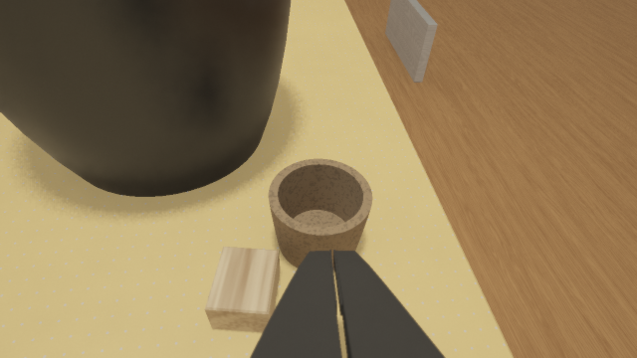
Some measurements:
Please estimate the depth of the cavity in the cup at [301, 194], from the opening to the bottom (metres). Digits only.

0.035

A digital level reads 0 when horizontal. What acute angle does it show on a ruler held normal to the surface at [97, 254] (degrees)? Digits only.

90

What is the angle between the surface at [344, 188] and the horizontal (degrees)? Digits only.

85

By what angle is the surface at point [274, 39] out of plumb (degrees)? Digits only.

8

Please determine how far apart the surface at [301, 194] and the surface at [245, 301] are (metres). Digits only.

0.072

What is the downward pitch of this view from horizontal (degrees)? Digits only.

45

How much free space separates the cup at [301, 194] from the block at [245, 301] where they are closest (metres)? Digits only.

0.005

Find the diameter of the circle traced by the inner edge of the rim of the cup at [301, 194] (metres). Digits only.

0.044

